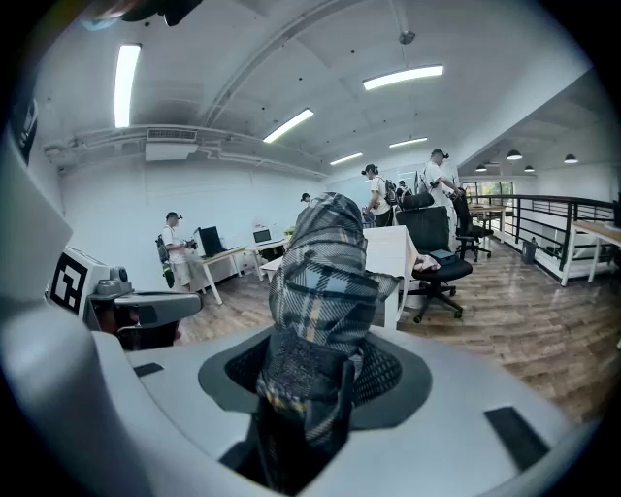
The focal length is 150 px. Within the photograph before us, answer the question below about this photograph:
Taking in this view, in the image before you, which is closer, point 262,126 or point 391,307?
point 391,307

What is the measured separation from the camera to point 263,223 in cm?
455.1

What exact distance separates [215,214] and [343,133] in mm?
5462

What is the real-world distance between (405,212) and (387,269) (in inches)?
53.81

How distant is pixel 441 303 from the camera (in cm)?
123.6

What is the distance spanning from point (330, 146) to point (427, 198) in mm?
5933

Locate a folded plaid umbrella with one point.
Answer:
[325, 282]

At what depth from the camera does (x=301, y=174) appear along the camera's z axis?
6095 millimetres

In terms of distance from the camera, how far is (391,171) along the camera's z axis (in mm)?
5537

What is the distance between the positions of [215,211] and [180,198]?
0.92 m

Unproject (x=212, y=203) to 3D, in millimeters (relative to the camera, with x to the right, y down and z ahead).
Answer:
(-2579, -1219, 3231)

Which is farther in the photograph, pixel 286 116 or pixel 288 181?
pixel 288 181

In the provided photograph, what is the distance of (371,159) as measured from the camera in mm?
5856

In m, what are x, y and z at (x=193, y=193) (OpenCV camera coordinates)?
(-2.866, -1.379, 2.828)

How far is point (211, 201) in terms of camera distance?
3205 mm

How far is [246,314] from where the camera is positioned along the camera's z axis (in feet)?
6.24

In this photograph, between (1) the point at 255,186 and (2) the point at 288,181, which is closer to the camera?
(1) the point at 255,186

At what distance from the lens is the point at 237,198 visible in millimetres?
3807
